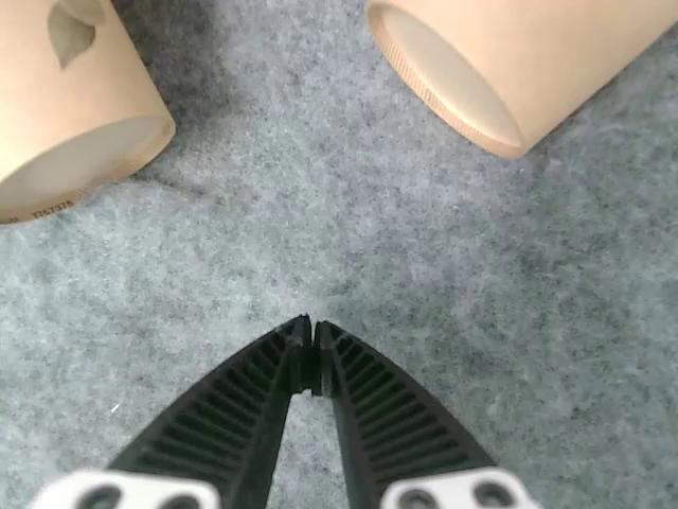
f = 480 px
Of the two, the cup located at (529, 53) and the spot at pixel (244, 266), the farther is the spot at pixel (244, 266).
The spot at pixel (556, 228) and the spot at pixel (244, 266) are 89 mm apart.
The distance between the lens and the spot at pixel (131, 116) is 114 mm.
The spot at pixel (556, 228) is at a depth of 133 mm.
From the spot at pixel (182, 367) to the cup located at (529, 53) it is 117 mm.
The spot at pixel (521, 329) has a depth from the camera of 130 mm.
